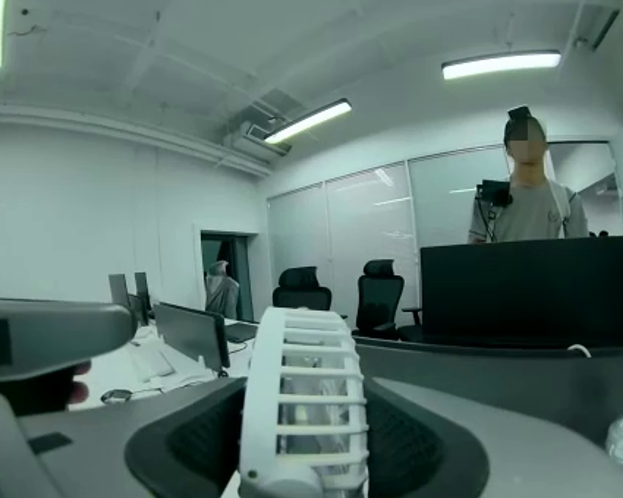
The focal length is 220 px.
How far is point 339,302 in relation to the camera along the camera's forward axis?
2998 mm

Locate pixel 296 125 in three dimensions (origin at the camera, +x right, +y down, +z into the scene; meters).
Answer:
(-0.165, -1.439, 2.410)

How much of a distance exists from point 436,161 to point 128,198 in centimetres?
360.7

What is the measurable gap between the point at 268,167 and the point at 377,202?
201.9 centimetres

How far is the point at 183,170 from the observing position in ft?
9.168

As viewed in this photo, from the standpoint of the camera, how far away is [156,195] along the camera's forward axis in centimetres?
246.0

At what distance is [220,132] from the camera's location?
323.6 centimetres

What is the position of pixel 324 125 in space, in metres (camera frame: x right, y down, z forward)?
(0.198, -1.870, 3.133)

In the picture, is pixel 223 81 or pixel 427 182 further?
pixel 427 182

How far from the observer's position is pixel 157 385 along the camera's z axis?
0.641 meters

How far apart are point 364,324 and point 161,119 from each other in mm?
3593

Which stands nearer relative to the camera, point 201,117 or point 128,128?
point 128,128

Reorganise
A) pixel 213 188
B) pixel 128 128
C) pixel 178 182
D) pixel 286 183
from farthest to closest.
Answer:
pixel 286 183, pixel 213 188, pixel 178 182, pixel 128 128

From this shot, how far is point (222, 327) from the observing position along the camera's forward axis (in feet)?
2.573

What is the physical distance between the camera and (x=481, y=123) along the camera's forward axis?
1973 millimetres

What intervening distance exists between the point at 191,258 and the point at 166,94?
7.287 feet

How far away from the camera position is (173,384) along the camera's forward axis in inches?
26.46

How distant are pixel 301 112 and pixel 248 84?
0.947 metres

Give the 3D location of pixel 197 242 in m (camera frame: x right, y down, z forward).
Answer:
(-1.592, -0.115, 2.874)

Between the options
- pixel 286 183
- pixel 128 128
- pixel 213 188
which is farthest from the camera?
pixel 286 183

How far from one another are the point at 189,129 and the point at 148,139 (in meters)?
0.828

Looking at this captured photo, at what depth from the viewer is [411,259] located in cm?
244.7

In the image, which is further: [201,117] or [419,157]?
[201,117]
